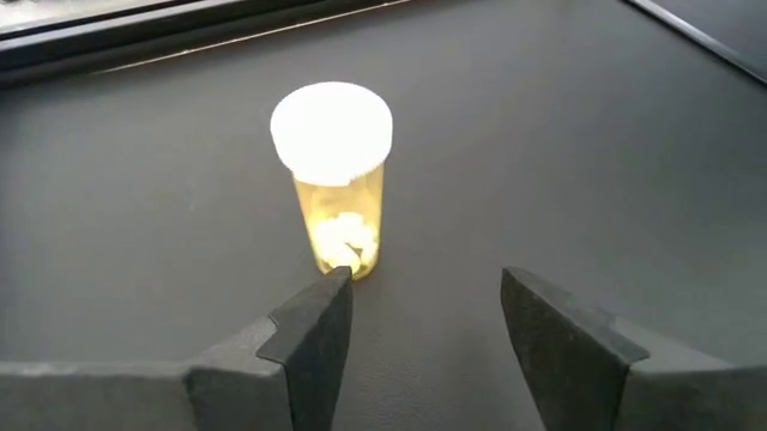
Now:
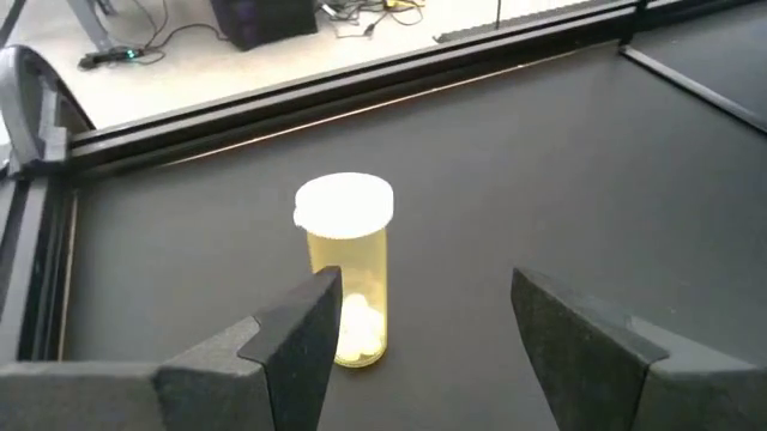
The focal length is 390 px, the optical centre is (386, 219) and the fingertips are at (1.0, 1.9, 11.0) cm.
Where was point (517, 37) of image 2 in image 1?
out of view
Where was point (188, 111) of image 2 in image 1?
[105, 13]
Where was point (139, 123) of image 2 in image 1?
[40, 25]
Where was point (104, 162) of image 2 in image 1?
[4, 69]
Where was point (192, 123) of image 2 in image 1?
[113, 26]
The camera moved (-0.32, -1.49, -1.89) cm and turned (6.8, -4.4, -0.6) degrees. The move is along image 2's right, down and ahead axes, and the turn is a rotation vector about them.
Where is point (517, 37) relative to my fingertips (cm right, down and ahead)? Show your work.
In image 1: out of view, so can't triangulate
Estimated depth ≈ 27.1 cm
Right of the camera ≈ 9.2 cm
Down from the camera ≈ -12.8 cm
Offset = (right, down, depth) − fingertips = (9.2, -12.8, 27.1) − (1.0, 1.9, 11.0) = (8.2, -14.7, 16.1) cm
Between the fingers? no
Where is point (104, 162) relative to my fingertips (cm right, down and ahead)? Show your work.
In image 1: (4, 69)
Lens distortion: small
With the camera's turn undone = (4, 69) rotated by (-6.8, 4.4, 0.6) degrees = (72, 125)
Disparity in y = 125 − 162 = -37 px
Pixels from centre = 125 − 219 = -94 px
Depth = (focal length × move down − pixels from centre × move ahead) ÷ disparity = (390 × (-1.49) − (-94) × (-1.89)) ÷ (-37) = (-581.1 − 177.66) ÷ (-37) = -758.76 ÷ (-37) = 20.5 cm
Right of the camera ≈ -15.0 cm
Down from the camera ≈ -3.0 cm
Offset = (right, down, depth) − fingertips = (-15.0, -3.0, 20.5) − (1.0, 1.9, 11.0) = (-16.0, -4.9, 9.5) cm
Between the fingers? no
